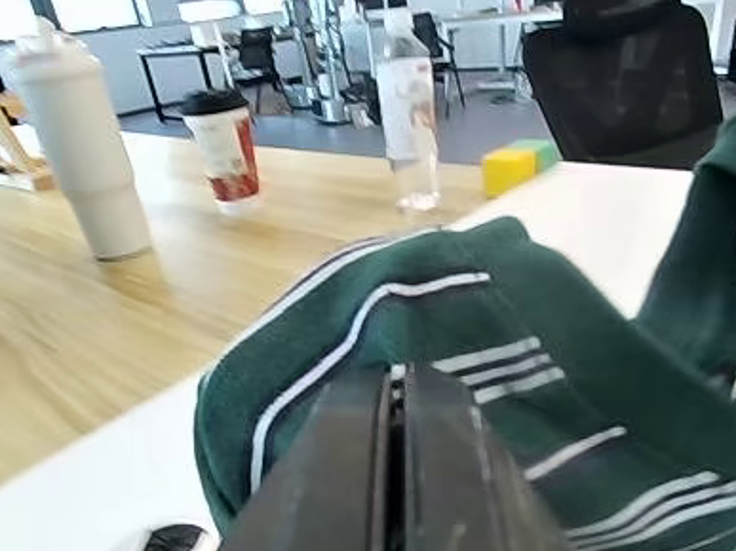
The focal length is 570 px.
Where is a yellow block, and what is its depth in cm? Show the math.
Location: (506, 166)
Opposite edges: (484, 172), (535, 172)
Span in the image = 535 − 484 = 51 px
Real span ≈ 5.8 cm
Depth = focal length × real span ÷ span in the image = 570 × 5.8 ÷ 51 = 64.8 cm
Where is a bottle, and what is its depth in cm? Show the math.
Location: (406, 67)
Opposite edges: (381, 111), (434, 108)
Span in the image = √((434 − 381)² + (111 − 108)²) = 53 px
Real span ≈ 5.8 cm
Depth = focal length × real span ÷ span in the image = 570 × 5.8 ÷ 53 = 62.4 cm
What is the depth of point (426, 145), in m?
0.63
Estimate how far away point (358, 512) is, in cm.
5.8
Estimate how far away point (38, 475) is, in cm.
31.9
